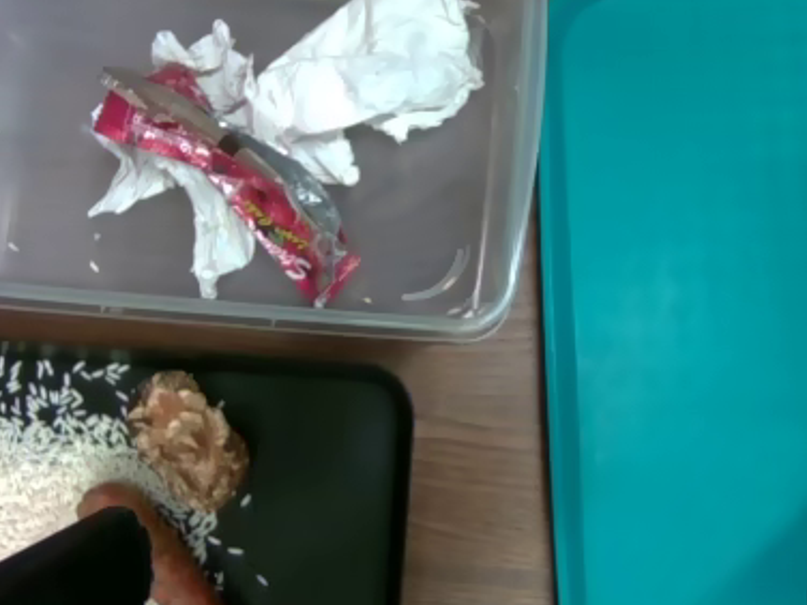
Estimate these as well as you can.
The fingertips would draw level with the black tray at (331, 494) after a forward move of 7.6 in.
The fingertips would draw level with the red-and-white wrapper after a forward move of 9.7 in.
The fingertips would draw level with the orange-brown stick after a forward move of 6.1 in.
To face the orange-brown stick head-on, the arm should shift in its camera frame down.
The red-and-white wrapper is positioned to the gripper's left.
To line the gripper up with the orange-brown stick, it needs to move 5.3 in to the left.
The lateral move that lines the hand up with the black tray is 2.9 in to the left.
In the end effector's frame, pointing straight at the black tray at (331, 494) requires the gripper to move down.
